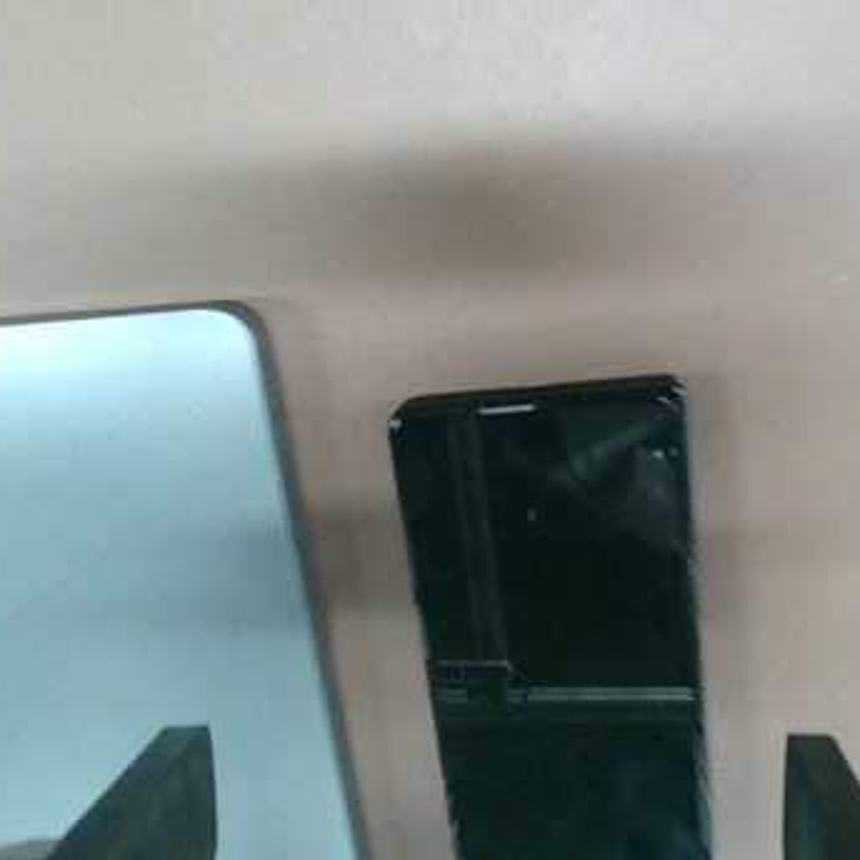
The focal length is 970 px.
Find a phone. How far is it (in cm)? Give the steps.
Position in the image: (558, 641)
Endpoints: (429, 660), (698, 643)
Size in pixels = √((698 − 429)² + (660 − 643)²) = 270 px
Physical size ≈ 6.6 cm
Depth = focal length × physical size ÷ size in pixels = 970 × 6.6 ÷ 270 = 23.7 cm
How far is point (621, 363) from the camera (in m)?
0.23
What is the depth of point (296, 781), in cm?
25.5
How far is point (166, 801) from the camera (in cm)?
13.2
